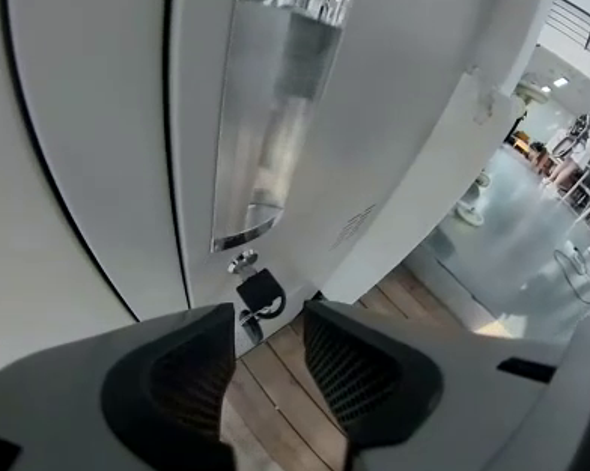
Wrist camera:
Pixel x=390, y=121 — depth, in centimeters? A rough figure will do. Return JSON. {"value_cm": 14}
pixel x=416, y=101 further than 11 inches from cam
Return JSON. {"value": false}
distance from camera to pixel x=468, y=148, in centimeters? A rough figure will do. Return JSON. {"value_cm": 21}
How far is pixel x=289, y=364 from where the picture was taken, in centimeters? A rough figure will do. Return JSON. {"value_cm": 60}
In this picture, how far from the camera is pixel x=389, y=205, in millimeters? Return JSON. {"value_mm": 302}
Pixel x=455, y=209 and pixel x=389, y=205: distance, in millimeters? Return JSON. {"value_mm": 723}
